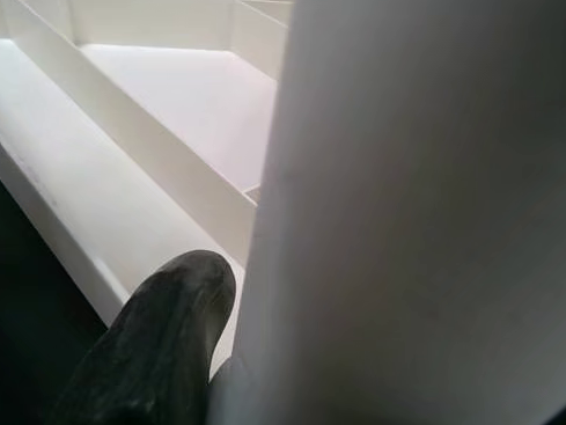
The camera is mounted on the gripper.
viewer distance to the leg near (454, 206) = 5.1 cm
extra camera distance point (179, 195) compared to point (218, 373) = 9.3 cm
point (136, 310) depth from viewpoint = 6.8 cm
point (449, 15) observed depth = 4.6 cm
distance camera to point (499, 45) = 4.5 cm
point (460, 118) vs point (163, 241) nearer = Point (460, 118)
